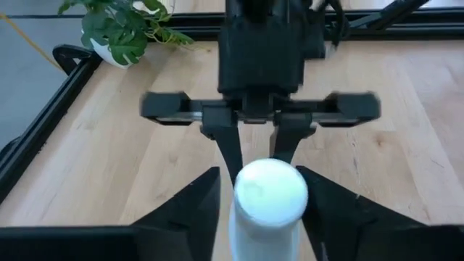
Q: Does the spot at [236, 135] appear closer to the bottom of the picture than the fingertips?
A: No.
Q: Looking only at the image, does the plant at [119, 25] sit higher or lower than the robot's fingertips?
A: The plant at [119, 25] is higher in the image.
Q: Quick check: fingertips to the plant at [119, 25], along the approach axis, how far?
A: The forward distance from the fingertips along the gripper's pointing direction to the plant at [119, 25] is 0.277 m.
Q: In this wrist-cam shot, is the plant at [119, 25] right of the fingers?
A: no
